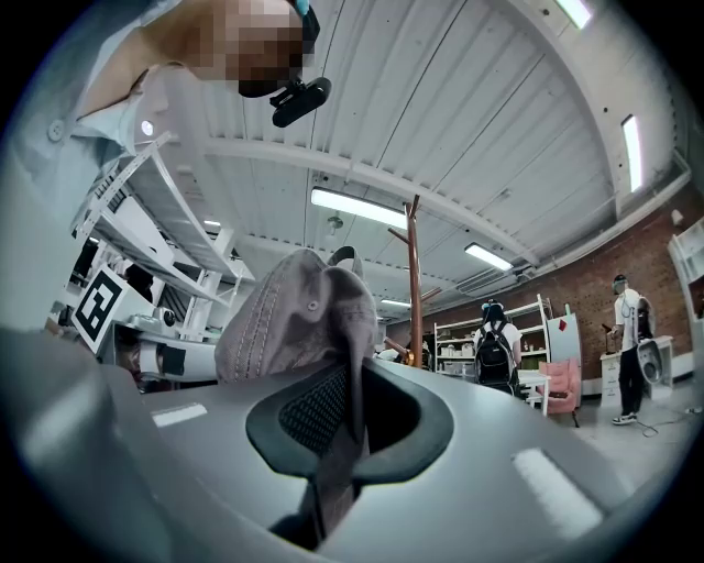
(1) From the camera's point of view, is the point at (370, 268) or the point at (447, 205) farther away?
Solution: the point at (370, 268)
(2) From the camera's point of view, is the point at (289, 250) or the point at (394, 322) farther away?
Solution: the point at (394, 322)
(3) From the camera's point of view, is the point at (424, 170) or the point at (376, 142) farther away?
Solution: the point at (424, 170)
